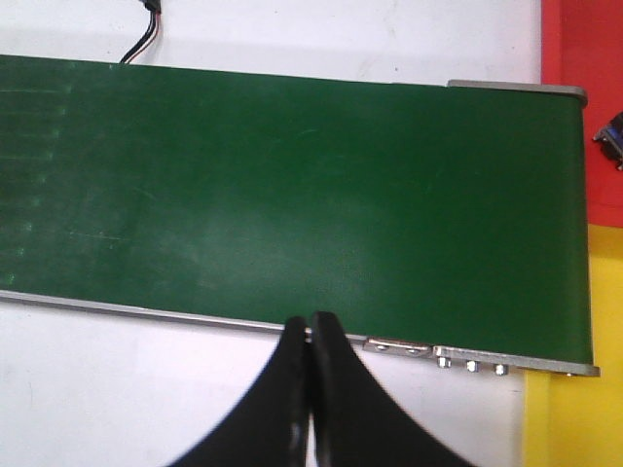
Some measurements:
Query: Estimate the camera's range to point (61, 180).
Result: ~28.2 centimetres
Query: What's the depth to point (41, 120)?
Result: ~29.5 centimetres
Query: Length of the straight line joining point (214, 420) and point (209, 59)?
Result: ~26.6 centimetres
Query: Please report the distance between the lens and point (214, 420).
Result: ~30.2 centimetres
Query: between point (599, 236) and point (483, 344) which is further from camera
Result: point (599, 236)
